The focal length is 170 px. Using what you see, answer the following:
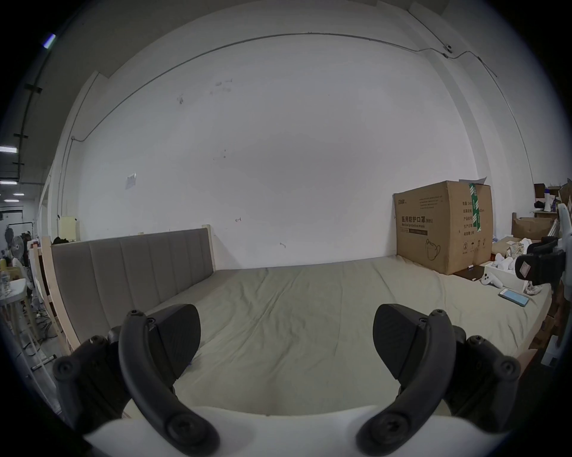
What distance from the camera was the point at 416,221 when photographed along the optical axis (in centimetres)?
92.3

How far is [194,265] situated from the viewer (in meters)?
1.020

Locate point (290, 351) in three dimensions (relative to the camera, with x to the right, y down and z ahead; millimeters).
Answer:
(11, 325, 372)

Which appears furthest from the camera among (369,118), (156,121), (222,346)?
(156,121)

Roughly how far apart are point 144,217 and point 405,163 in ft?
8.506

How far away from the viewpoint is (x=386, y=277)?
784 mm

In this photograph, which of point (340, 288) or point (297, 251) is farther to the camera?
point (297, 251)

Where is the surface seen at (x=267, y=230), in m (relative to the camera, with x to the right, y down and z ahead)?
(-0.147, 0.007, 1.300)

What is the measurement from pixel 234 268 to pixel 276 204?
62.8cm

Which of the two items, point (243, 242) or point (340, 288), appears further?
point (243, 242)

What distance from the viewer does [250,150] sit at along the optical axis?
127.8 centimetres

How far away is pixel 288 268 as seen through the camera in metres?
1.191

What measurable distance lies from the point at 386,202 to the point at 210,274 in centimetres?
152.4

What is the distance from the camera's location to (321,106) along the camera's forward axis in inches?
47.50

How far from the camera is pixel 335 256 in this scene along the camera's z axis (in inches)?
49.90

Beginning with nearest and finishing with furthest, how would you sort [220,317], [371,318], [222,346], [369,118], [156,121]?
1. [222,346]
2. [371,318]
3. [220,317]
4. [369,118]
5. [156,121]

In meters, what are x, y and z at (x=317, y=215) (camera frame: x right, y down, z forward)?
(0.239, -0.106, 1.264)

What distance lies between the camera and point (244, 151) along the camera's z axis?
128.3 centimetres

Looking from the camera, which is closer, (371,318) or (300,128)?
(371,318)

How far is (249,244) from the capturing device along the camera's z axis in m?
1.316

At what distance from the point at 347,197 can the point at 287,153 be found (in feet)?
1.890

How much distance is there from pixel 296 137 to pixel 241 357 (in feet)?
4.654

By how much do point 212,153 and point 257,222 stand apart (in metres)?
0.745
